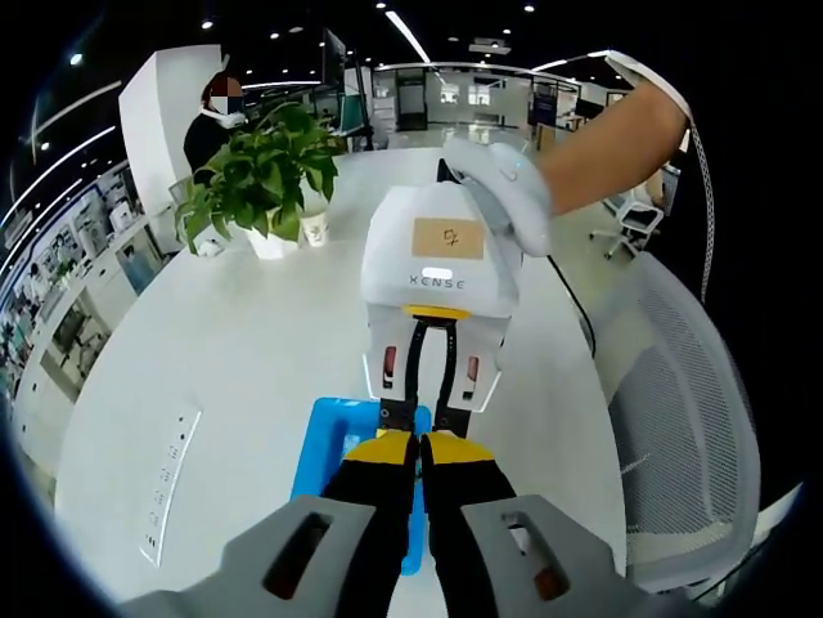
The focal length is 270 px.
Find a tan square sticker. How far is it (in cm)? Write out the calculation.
Pixel: (439, 237)
Endpoints: (413, 236), (482, 240)
Size in the image = √((482 − 413)² + (240 − 236)²) = 69 px
True size ≈ 2.5 cm
Distance from the camera = focal length × true size ÷ size in the image = 270 × 2.5 ÷ 69 = 9.8 cm
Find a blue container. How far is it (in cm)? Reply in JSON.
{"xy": [341, 424], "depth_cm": 28.7}
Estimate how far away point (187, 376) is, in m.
0.334
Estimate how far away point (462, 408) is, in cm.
15.6
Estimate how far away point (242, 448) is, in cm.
26.0
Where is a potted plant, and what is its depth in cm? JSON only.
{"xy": [252, 192], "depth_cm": 41.9}
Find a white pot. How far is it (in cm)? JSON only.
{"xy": [270, 247], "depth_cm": 55.3}
